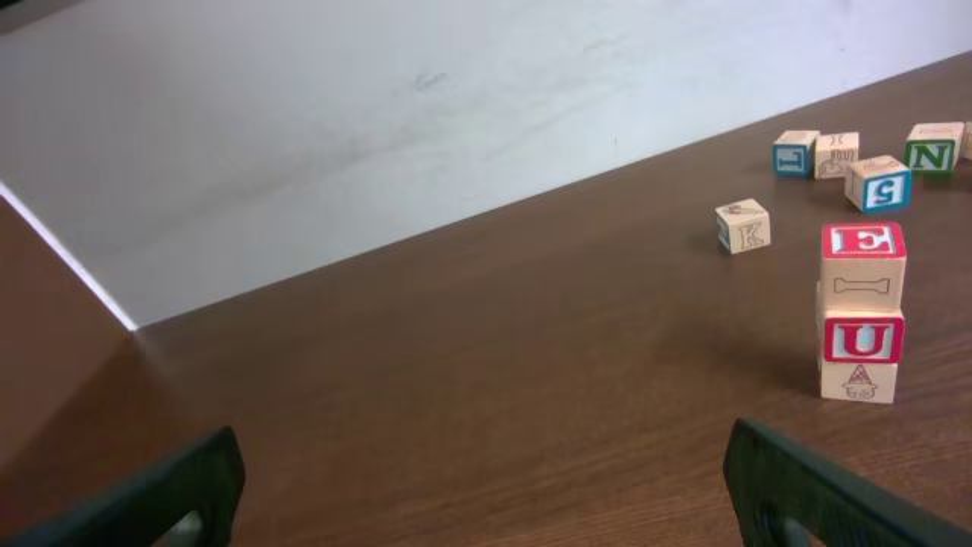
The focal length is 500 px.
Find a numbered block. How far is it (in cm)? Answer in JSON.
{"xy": [878, 175], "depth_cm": 36.5}
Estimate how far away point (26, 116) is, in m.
0.557
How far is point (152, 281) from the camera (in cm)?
66.3
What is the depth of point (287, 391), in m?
0.445
